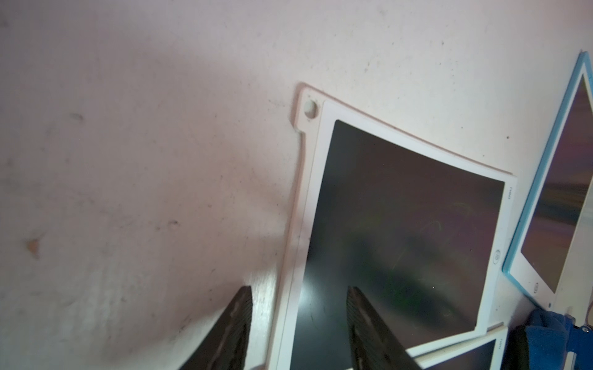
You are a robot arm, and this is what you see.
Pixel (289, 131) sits 10.1cm from the camera.
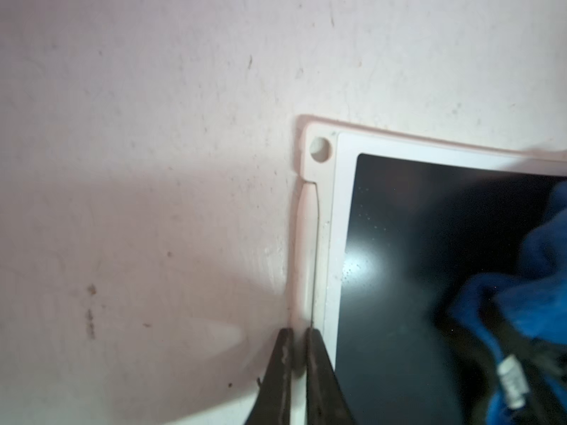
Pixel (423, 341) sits 11.1cm from the camera.
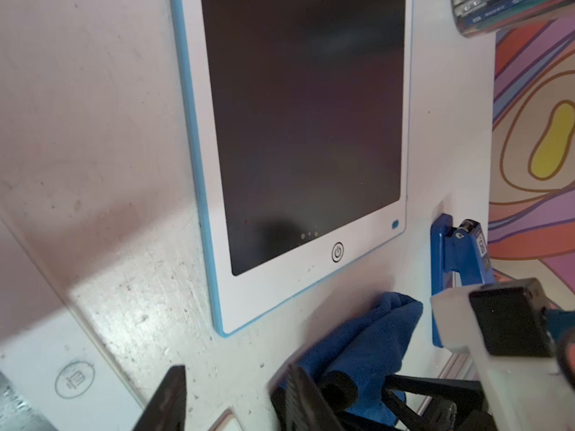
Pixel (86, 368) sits 10.9cm from the camera.
